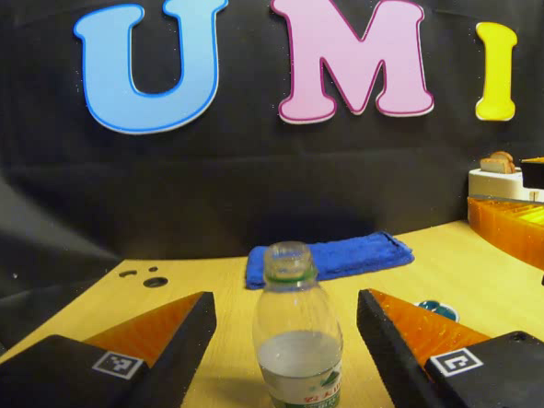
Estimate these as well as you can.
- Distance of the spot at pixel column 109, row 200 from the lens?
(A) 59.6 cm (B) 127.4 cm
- A
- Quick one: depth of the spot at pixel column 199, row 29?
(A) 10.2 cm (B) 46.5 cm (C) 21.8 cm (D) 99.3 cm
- B
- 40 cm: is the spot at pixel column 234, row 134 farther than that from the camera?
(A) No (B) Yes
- B
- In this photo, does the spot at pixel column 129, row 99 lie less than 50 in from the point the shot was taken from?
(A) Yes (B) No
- A
